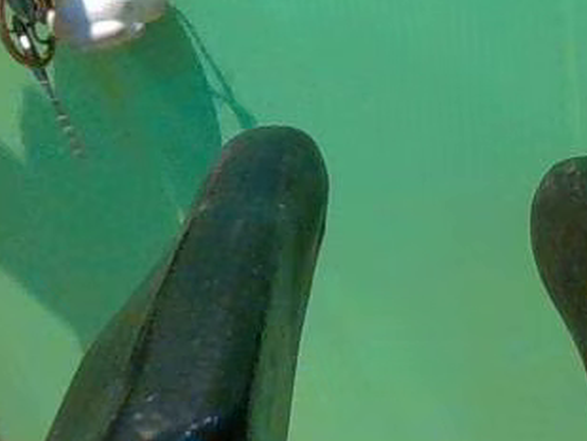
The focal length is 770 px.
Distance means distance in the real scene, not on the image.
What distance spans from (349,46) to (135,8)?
5.8 cm

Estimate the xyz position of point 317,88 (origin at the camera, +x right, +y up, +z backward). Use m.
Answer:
(0.006, 0.037, -0.213)

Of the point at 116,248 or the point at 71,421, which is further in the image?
the point at 116,248

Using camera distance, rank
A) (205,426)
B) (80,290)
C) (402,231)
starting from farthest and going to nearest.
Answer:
1. (80,290)
2. (402,231)
3. (205,426)

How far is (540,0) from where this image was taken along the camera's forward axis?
0.580 ft

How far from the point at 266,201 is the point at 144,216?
0.20 m

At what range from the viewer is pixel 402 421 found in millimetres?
312

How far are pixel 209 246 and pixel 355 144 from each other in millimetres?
157

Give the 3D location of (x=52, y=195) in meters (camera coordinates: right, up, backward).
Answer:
(-0.083, 0.009, -0.273)

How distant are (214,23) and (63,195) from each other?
0.318 feet

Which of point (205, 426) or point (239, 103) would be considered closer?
point (205, 426)

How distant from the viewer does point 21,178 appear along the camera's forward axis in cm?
27.1

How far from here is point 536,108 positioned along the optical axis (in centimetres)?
19.8

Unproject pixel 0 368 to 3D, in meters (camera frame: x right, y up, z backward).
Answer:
(-0.129, -0.064, -0.366)

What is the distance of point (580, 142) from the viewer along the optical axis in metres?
0.20

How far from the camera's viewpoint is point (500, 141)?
0.21m

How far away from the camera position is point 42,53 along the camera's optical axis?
21.3 centimetres

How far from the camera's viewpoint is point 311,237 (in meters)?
0.09

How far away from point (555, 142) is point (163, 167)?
12.2 cm

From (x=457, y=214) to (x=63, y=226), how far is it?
0.14 m

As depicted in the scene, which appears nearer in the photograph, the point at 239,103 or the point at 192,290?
the point at 192,290

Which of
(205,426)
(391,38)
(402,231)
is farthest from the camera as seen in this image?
(402,231)

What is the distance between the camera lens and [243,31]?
0.675ft
